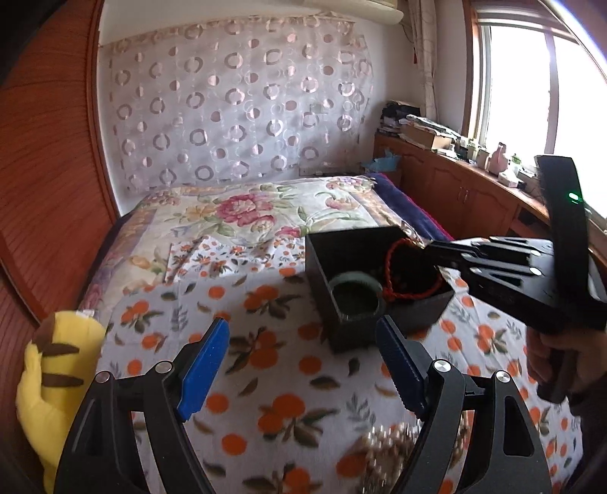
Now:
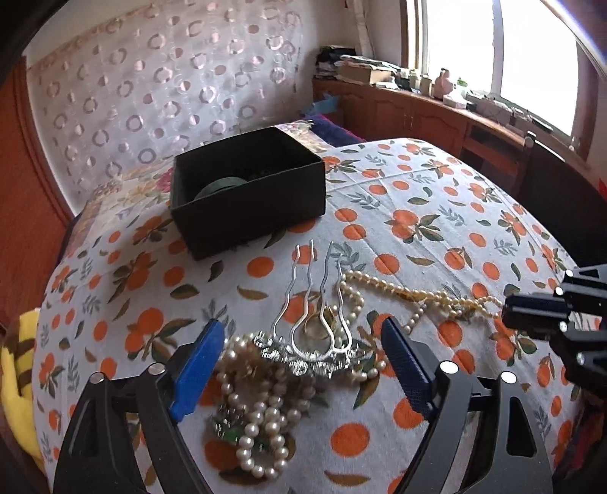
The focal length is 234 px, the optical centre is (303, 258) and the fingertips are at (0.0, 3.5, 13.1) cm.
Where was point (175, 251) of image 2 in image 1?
[306, 337]
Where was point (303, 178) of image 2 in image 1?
[437, 306]
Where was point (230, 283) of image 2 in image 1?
[368, 381]
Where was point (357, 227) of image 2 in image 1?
[456, 339]
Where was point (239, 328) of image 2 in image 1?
[379, 418]
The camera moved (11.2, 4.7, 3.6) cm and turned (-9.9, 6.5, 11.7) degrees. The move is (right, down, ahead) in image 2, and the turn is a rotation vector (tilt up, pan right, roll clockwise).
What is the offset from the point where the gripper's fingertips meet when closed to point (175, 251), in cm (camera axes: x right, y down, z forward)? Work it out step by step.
Match in image 1: (306, 337)
Lens distortion: too large to triangulate
Depth by eye: about 20.1 cm
Right of the camera: about -12.3 cm
Down from the camera: about -0.7 cm
From the fingertips = (right, down, depth) - fingertips = (-12.3, -0.7, 20.1) - (0.0, 3.5, 13.1) = (-12.3, -4.2, 7.0) cm
Between the fingers? no
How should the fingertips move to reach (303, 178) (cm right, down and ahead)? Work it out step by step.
Match in image 1: (437, 306)
Lens distortion: too large to triangulate
Depth by eye: about 17.8 cm
Right of the camera: about 0.0 cm
Down from the camera: about -6.4 cm
From the fingertips = (right, down, depth) - fingertips = (0.0, -6.4, 17.8) - (0.0, 3.5, 13.1) = (0.0, -9.9, 4.7) cm
Between the fingers? no
